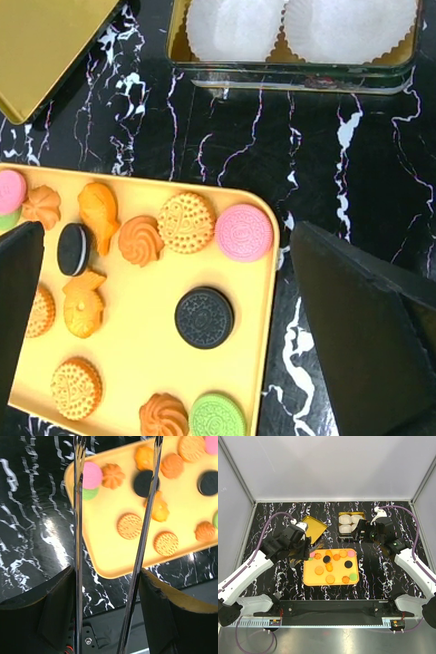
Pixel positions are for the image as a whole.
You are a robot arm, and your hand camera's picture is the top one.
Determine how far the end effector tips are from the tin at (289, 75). approx. 19.8 cm
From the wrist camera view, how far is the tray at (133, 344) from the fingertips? approx. 25.0 cm
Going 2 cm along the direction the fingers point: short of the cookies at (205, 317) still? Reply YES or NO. YES
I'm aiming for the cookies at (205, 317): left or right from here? right
